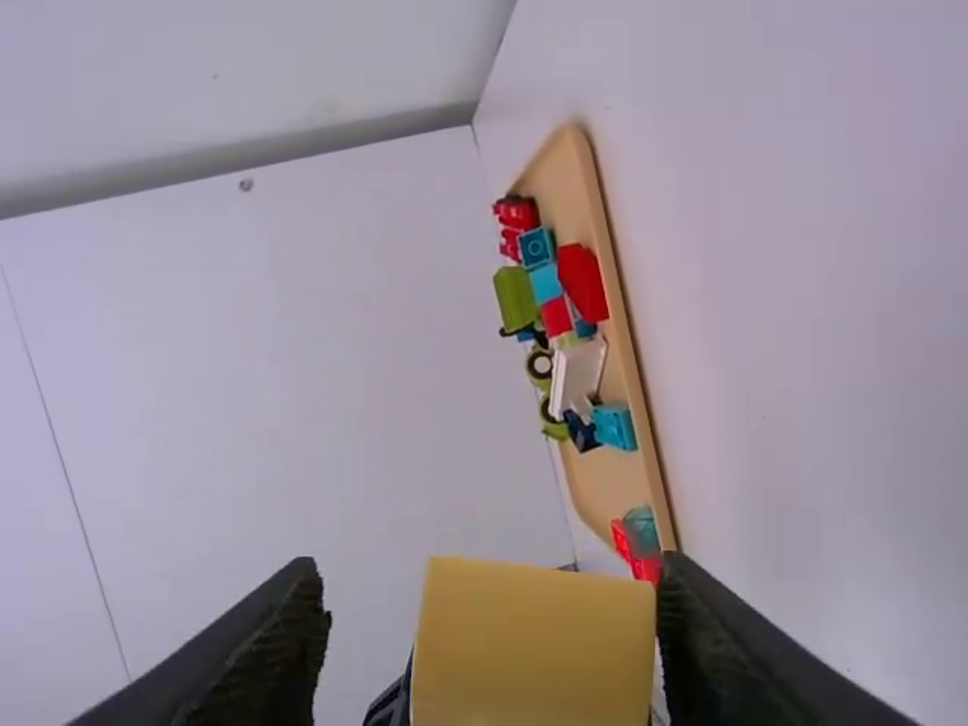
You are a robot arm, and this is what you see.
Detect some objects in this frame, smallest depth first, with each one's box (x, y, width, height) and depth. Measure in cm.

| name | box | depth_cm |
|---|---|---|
| red toy block | [557, 244, 53, 78] | 45.9 |
| blue toy block | [591, 405, 46, 46] | 46.0 |
| blue toy block | [569, 298, 28, 41] | 49.5 |
| white toy block | [549, 336, 58, 84] | 49.9 |
| red toy block | [611, 519, 21, 45] | 50.2 |
| green toy block | [551, 331, 34, 18] | 51.2 |
| red toy block | [540, 295, 33, 44] | 52.2 |
| blue toy block | [563, 410, 37, 42] | 52.2 |
| blue toy block | [529, 262, 35, 44] | 52.9 |
| blue toy block | [519, 227, 36, 42] | 54.9 |
| red toy block | [492, 197, 48, 34] | 58.4 |
| wooden tray | [508, 124, 170, 427] | 59.3 |
| green toy block | [493, 266, 47, 67] | 60.2 |
| green toy wheel | [526, 346, 26, 35] | 61.6 |
| red toy block | [499, 228, 23, 35] | 62.3 |

